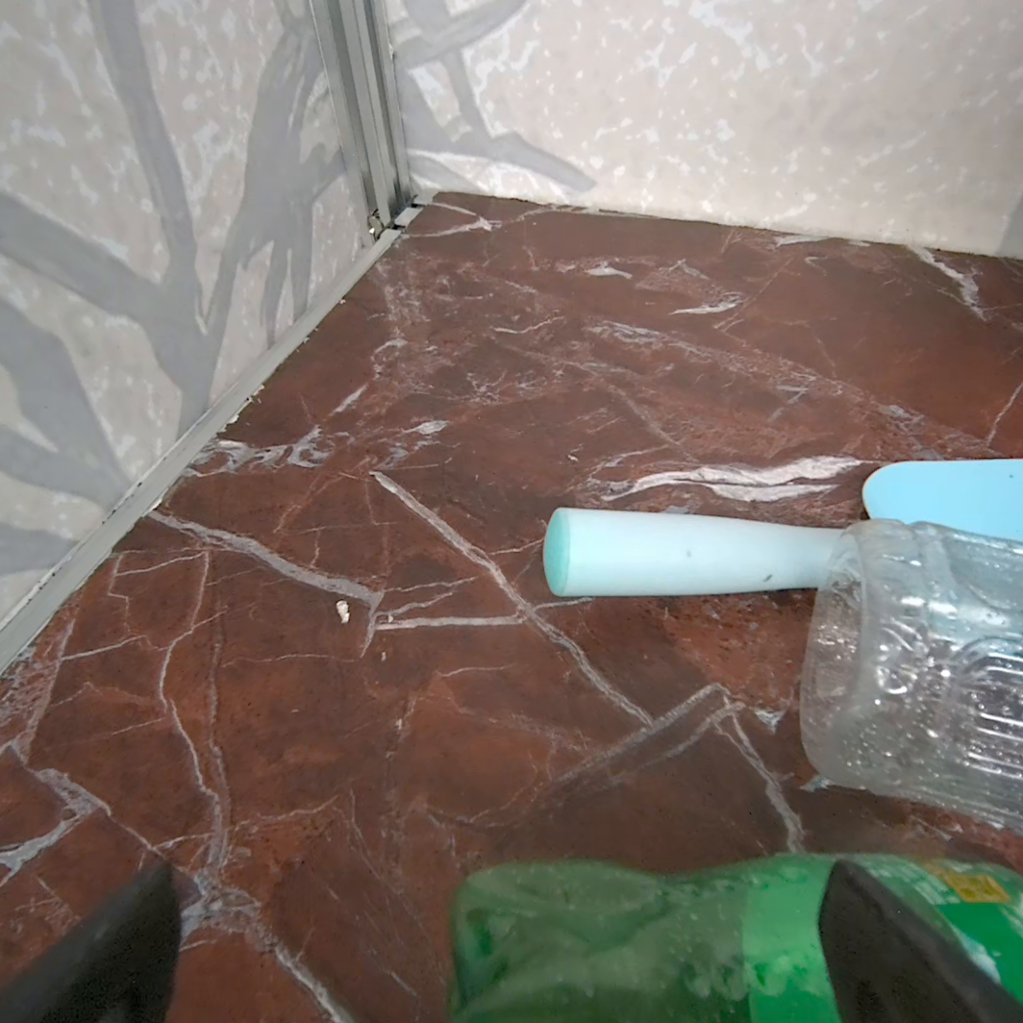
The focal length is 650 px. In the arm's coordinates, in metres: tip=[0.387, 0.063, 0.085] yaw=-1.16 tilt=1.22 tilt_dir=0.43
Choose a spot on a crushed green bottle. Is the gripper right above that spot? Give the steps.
Crushed green bottle: at (628, 980)
Going straight down, the gripper lands at: (500, 942)
Offset right in the image ≈ 0.020 m
Offset up in the image ≈ -0.007 m
Image right, in the arm's axes = (cos(yaw), sin(yaw)) = (cos(-1.16), sin(-1.16)) = (0.399, -0.917)
Image up, in the arm's axes = (-sin(yaw), cos(yaw)) = (0.917, 0.399)
Move = offset right × image right + offset up × image up = 0.020 × (0.399, -0.917) + (-0.007) × (0.917, 0.399) = (0.002, -0.021) m
Target = tip + move = (0.387, 0.063) + (0.002, -0.021) = (0.389, 0.042) m
Distance to move = √(0.002² + (-0.021)²) = 0.021 m
Lined up (within 0.02 m)? 0.021 ≥ 0.02, so no
